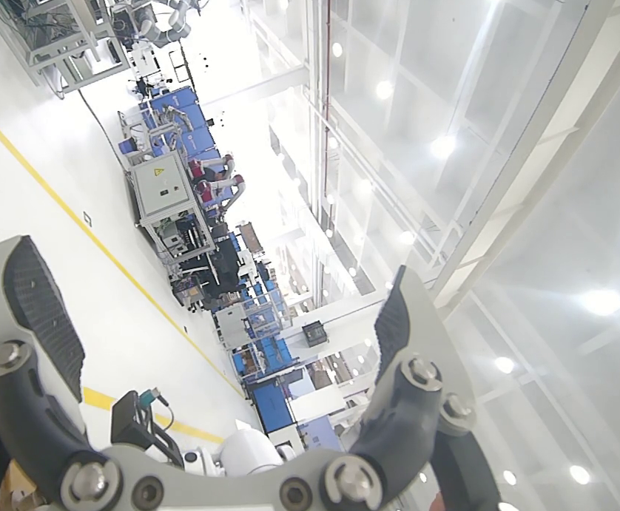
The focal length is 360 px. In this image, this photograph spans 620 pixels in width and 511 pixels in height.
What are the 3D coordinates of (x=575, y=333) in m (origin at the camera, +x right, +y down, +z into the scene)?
(5.024, 1.496, 7.712)

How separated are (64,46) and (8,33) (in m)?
0.54

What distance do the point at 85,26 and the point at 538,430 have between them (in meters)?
11.37

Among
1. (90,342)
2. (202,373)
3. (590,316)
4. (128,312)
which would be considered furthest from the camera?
(590,316)

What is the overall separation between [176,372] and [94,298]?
5.847 ft

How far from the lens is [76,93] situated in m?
3.81

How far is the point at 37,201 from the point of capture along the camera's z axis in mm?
2077

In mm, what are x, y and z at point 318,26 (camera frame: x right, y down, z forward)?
(226, -5205, 8047)

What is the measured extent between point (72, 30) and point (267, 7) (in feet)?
21.72

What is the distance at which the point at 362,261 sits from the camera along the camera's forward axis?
1007.2 centimetres

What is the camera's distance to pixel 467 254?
788.5 cm

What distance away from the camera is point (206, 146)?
21.169ft

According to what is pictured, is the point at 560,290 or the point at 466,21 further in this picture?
the point at 560,290

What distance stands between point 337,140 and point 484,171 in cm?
344.1

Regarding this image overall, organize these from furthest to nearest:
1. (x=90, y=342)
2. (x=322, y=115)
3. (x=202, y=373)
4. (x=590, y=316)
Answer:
(x=322, y=115) → (x=590, y=316) → (x=202, y=373) → (x=90, y=342)

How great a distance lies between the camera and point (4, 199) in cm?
170.1

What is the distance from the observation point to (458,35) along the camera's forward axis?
6254 mm

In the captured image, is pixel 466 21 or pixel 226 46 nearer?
pixel 466 21

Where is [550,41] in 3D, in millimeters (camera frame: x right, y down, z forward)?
(3187, -2827, 5138)

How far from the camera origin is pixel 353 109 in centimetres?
876.9

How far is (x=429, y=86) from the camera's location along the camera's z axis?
7.18 m

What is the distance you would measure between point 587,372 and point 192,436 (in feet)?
25.52

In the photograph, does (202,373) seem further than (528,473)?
No
